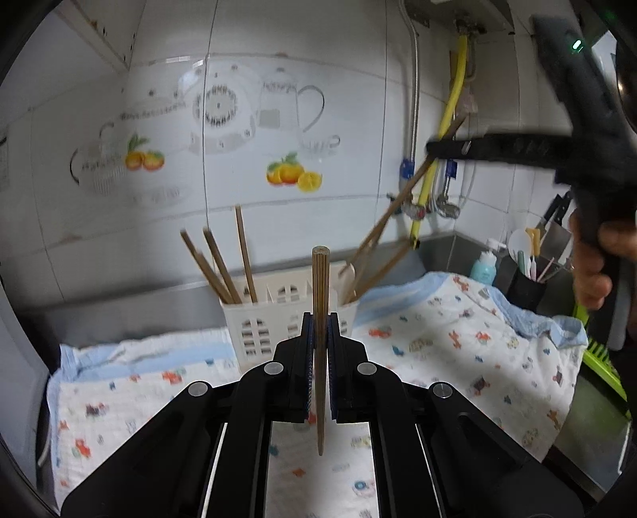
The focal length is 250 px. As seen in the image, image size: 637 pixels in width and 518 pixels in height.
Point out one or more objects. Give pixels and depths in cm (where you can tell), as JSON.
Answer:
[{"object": "green rack", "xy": [601, 355]}, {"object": "blue bottle", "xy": [483, 266], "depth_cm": 52.2}, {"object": "chopstick", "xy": [321, 279]}, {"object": "cartoon-print cloth", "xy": [457, 339], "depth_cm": 41.9}, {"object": "cream slotted utensil holder", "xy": [274, 318], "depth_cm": 30.3}]

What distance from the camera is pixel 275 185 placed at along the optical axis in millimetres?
386

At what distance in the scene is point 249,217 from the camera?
0.388 m

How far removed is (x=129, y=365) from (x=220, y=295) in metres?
0.265

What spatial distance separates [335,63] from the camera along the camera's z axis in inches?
12.99

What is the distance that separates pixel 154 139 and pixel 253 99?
160mm

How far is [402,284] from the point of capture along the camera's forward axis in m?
0.611

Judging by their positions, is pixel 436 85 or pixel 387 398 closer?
pixel 387 398

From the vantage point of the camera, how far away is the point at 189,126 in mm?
281

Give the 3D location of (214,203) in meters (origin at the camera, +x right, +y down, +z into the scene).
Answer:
(-0.166, -0.084, 0.351)

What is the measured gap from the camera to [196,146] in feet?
0.984

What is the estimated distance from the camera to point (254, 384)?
0.071 meters

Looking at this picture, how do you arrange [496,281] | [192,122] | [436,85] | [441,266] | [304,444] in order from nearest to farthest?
[304,444] < [192,122] < [436,85] < [496,281] < [441,266]

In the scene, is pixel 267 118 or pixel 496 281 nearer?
pixel 267 118

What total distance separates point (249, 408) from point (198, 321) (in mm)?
384

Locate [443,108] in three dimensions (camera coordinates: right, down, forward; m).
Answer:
(0.301, -0.367, 0.469)

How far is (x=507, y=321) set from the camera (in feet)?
1.469

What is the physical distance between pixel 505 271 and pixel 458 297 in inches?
6.26
